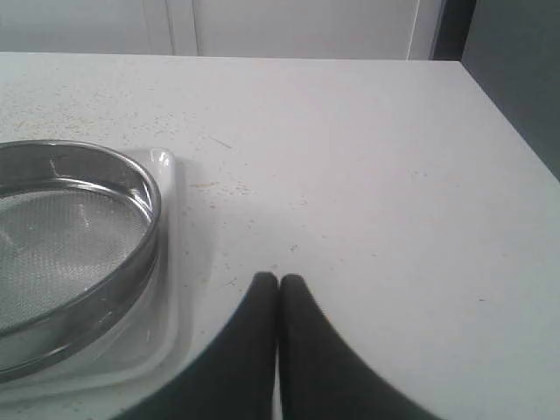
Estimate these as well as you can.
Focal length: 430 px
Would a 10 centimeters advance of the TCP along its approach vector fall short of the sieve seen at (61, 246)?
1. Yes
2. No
1

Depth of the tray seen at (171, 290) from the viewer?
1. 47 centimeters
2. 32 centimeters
2

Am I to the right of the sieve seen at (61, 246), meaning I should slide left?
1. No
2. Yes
2

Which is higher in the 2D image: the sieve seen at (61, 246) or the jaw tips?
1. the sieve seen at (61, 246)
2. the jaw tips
1

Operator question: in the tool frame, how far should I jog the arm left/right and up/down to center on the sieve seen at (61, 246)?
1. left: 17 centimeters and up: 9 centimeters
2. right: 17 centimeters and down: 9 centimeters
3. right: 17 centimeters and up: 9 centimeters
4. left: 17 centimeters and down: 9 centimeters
4

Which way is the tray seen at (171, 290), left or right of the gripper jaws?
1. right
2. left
2

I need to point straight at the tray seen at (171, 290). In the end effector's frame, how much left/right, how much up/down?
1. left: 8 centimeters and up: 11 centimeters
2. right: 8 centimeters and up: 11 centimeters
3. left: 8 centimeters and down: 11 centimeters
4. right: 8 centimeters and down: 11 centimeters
3

